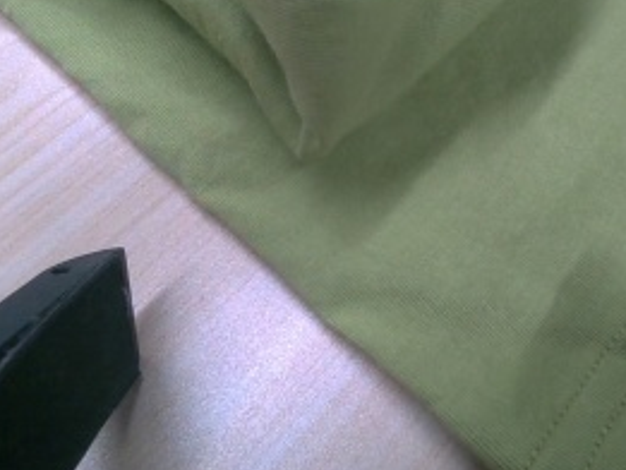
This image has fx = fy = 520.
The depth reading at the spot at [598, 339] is 0.10 m.
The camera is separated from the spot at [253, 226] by 0.11 m.
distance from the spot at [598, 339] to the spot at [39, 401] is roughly 0.10 m
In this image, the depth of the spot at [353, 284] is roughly 0.11 m.
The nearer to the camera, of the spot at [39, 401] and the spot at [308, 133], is the spot at [39, 401].
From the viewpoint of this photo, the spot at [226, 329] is 0.10 m away.
